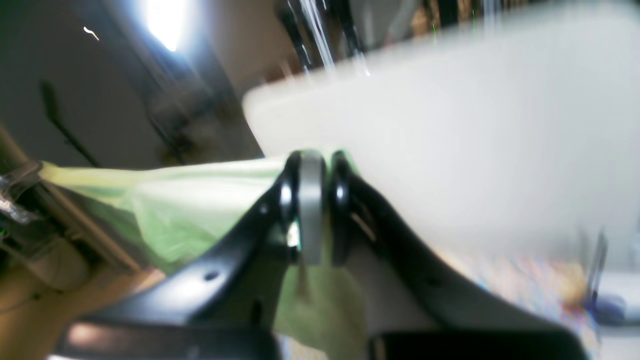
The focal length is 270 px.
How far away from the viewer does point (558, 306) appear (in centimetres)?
51.1

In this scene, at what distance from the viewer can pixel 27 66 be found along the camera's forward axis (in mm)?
2367

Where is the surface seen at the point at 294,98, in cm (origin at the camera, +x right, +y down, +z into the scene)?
(-5.8, -18.2, 61.0)

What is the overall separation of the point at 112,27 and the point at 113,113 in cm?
77.4

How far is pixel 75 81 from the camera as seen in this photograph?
2.52m

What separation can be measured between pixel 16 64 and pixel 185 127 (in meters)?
1.45

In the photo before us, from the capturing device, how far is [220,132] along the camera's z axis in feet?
9.12

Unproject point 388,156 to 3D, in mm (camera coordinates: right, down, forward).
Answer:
(147, -51, 592)

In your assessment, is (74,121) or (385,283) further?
(74,121)

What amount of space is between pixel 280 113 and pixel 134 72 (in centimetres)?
276.4

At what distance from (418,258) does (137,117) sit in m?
3.33

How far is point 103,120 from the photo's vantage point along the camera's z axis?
8.766 ft

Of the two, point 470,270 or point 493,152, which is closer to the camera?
point 493,152

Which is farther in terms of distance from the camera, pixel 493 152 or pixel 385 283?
pixel 493 152

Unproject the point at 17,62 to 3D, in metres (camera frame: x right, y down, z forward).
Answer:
(-2.641, -1.032, 2.336)

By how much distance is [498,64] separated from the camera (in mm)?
423

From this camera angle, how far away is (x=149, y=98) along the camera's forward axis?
2.73 m

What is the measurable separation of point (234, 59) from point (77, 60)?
1.42 metres

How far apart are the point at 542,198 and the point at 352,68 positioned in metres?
0.43

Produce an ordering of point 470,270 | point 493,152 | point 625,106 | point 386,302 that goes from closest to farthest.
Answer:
point 386,302 → point 625,106 → point 493,152 → point 470,270

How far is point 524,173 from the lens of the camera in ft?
1.63

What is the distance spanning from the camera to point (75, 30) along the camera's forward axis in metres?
2.40

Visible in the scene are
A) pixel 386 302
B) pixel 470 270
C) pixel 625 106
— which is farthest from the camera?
pixel 470 270
